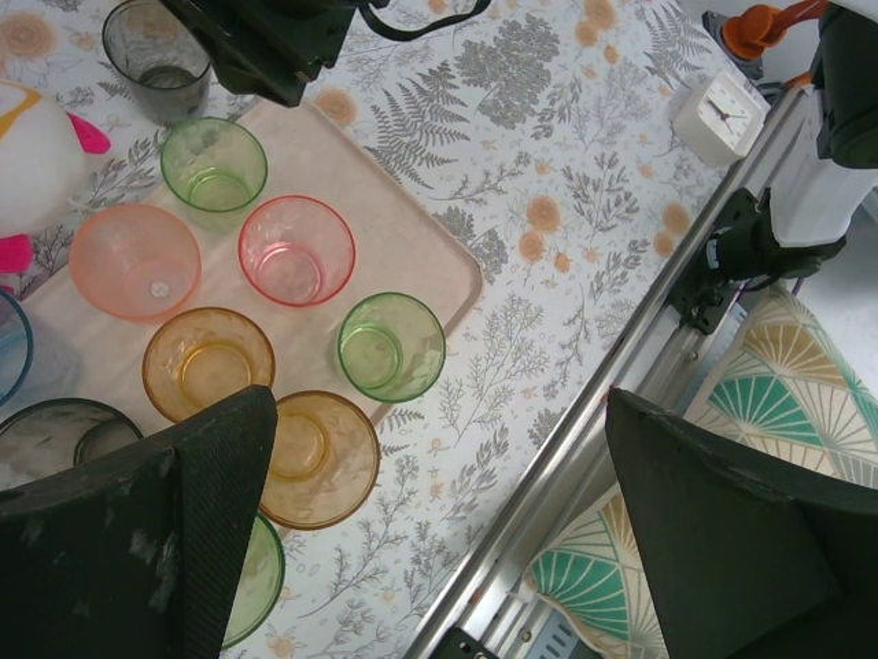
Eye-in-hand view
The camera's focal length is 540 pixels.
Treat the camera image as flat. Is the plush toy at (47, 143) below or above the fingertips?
above
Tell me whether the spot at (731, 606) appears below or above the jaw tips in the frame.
below
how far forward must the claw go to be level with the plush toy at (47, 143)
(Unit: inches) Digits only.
9.8
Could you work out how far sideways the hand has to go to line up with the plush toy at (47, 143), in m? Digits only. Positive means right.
-0.271
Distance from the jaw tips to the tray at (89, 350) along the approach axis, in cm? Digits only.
17.0
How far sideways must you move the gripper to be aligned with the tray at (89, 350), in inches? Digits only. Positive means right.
-10.7
